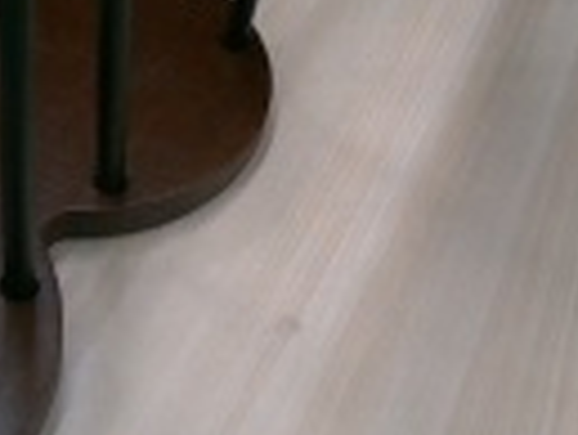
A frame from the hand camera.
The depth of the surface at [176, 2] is 0.282m.
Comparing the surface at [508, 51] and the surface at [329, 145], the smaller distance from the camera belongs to the surface at [329, 145].
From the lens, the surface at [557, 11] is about 0.334m away.
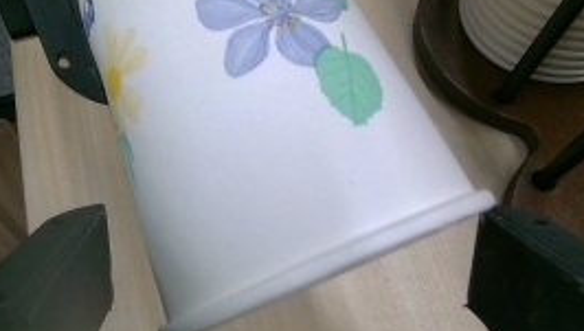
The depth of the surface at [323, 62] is 0.064m.
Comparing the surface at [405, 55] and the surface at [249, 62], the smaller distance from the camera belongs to the surface at [249, 62].
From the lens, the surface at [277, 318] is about 0.176m away.
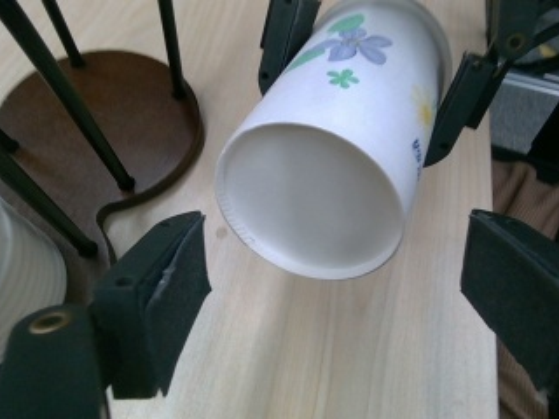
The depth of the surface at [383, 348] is 0.181m.
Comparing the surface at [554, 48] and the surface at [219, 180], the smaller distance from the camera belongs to the surface at [219, 180].
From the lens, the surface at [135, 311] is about 0.065m away.
